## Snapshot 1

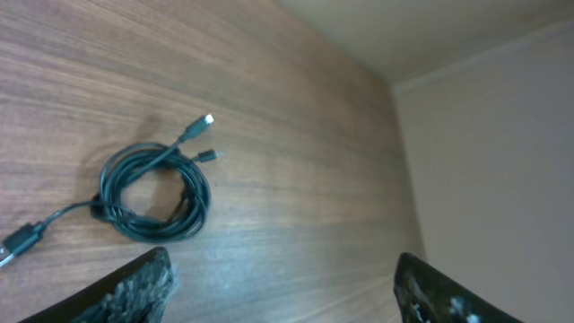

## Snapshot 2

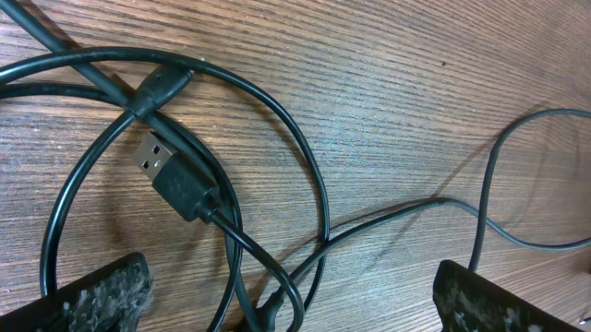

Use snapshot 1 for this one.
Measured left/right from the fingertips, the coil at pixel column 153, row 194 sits 12.6 cm to the left.
